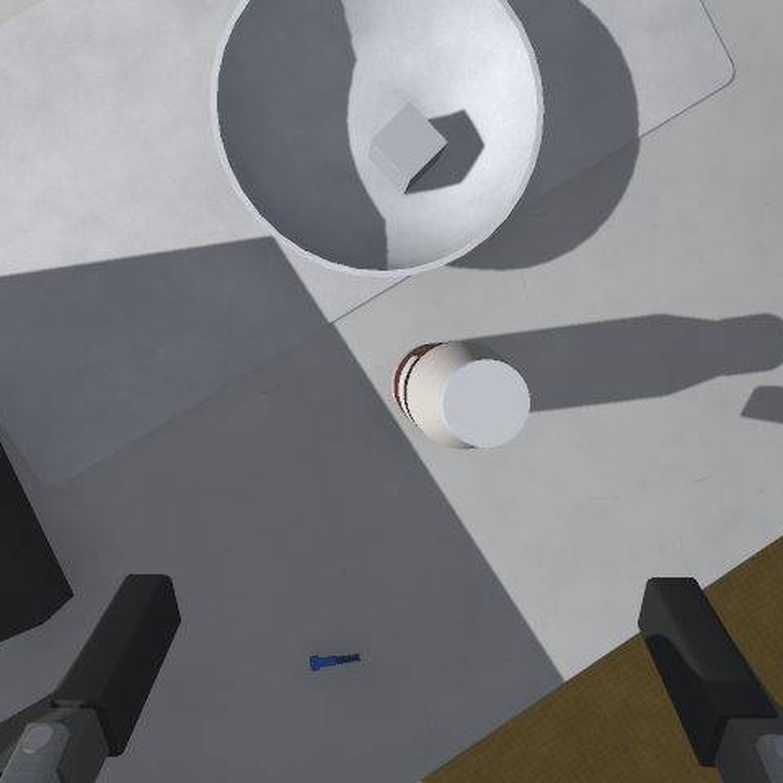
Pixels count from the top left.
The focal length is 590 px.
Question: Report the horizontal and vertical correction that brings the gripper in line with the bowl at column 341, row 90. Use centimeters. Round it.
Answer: 3 centimeters to the left / 11 centimeters up

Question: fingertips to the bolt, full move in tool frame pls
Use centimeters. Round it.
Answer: 4 centimeters to the left / 17 centimeters down / 12 centimeters forward

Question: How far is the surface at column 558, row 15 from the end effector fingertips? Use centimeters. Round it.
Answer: About 31 centimeters

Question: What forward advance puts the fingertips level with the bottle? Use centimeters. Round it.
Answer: About 8 centimeters

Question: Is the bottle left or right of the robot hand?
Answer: Right

